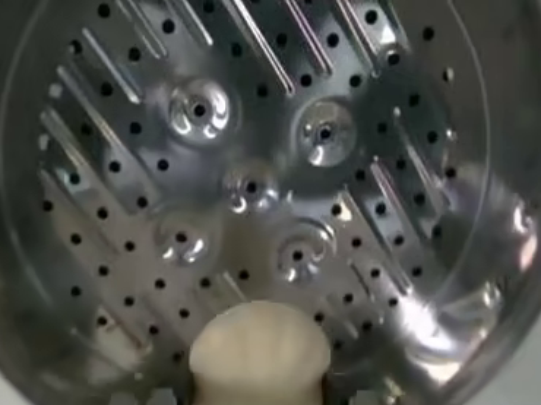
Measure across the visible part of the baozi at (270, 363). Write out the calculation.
Actual span ~ 6.8 cm
Opposite edges: (189, 363), (329, 363)
Apparent span = 329 - 189 = 140 px
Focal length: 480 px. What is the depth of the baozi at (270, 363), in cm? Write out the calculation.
Depth = focal length * actual span / apparent span = 480 * 6.8 / 140 = 23.3 cm
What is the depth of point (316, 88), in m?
0.26
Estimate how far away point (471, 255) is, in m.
0.29
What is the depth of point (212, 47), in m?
0.26
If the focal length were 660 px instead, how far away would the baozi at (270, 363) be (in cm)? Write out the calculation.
Depth = focal length * actual span / apparent span = 660 * 6.8 / 140 = 32.1 cm
